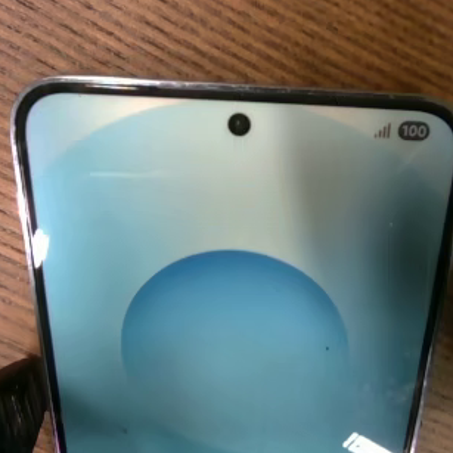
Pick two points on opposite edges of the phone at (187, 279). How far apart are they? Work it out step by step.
True size ≈ 7.8 cm
Edges: (31, 279), (446, 279)
Size in pixels = 446 − 31 = 415 px
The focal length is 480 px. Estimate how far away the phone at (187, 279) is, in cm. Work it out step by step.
Depth = focal length × true size / size in pixels = 480 × 7.8 / 415 = 9.0 cm
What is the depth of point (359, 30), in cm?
7.7
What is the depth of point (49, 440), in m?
0.103
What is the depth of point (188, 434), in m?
0.098
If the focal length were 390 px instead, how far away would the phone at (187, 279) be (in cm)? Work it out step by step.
Depth = focal length × true size / size in pixels = 390 × 7.8 / 415 = 7.3 cm
